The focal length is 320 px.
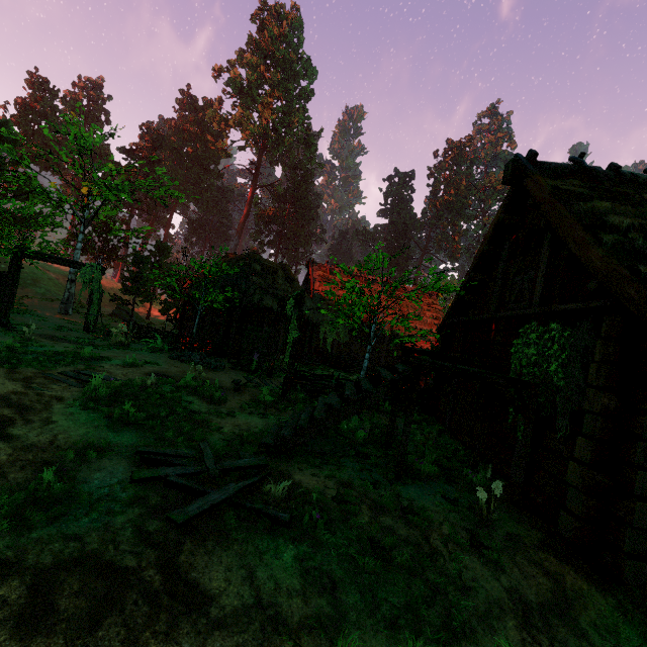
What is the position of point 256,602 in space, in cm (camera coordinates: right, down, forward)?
(-64, 267, 310)

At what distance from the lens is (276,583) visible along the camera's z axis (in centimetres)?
332

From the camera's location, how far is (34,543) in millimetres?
3137

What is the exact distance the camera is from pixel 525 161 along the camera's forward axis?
8.35 m

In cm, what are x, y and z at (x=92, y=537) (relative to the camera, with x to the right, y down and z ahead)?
(-239, 222, 335)

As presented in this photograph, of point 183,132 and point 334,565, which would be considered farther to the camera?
point 183,132

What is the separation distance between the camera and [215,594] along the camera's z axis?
3.05 m

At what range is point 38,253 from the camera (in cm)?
1530

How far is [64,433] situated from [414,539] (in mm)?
5822

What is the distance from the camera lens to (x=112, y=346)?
14609 millimetres

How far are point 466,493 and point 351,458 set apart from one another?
2.17 meters

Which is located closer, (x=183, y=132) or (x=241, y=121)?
(x=241, y=121)

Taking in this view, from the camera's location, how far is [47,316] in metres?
19.1

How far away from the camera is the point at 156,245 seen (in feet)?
116

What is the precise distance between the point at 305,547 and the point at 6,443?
472cm

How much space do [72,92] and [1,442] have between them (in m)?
69.3

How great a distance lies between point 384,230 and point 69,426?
230ft

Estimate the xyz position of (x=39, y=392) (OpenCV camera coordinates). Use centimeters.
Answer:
(-591, 144, 674)

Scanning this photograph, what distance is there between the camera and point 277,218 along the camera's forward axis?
53.9 metres

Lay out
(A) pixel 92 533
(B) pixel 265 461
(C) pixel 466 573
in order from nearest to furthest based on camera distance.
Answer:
1. (A) pixel 92 533
2. (C) pixel 466 573
3. (B) pixel 265 461

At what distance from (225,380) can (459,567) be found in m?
9.53

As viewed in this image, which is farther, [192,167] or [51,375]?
[192,167]

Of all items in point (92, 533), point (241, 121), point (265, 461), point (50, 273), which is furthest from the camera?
point (241, 121)
